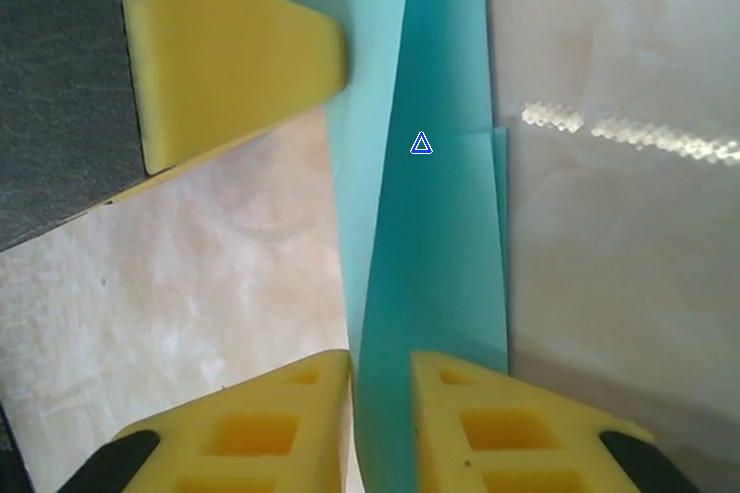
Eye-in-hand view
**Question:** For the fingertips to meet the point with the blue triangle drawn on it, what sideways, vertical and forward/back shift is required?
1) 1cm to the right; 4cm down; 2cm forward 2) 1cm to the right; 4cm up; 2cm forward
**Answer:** 2

